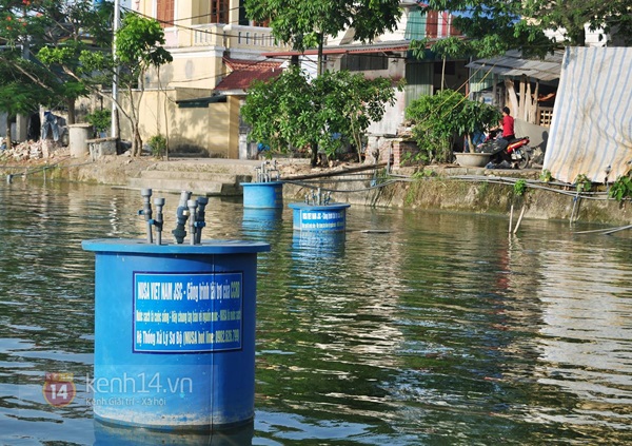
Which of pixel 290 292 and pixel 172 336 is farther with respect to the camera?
pixel 290 292

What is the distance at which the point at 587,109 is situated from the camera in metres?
26.2

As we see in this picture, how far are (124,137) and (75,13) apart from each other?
571 cm

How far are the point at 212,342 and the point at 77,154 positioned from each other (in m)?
39.2

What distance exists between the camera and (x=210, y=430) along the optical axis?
6555mm

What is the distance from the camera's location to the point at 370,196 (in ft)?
102

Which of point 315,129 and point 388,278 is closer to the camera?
point 388,278

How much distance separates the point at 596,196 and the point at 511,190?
2426 mm

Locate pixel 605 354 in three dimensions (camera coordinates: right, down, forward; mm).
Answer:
(2430, 1107, 9516)

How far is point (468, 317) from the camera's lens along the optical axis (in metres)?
11.3

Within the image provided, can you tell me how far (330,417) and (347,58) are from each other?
34.7m

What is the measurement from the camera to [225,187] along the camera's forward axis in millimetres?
34219

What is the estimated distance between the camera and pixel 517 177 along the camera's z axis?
89.9 feet

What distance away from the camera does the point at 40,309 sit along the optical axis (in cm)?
1105

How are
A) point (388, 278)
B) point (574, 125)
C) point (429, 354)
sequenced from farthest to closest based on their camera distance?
1. point (574, 125)
2. point (388, 278)
3. point (429, 354)

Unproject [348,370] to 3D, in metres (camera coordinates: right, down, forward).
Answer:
(0.24, 1.11, 8.52)

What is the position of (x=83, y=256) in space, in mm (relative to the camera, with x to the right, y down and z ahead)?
(-3318, 482, 16172)

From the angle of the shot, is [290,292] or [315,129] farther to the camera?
[315,129]

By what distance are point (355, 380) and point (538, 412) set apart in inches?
56.3

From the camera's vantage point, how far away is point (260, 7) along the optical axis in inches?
1362

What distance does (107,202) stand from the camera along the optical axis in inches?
1150

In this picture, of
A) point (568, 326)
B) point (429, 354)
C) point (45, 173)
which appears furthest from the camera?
point (45, 173)

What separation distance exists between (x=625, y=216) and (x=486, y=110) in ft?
21.7
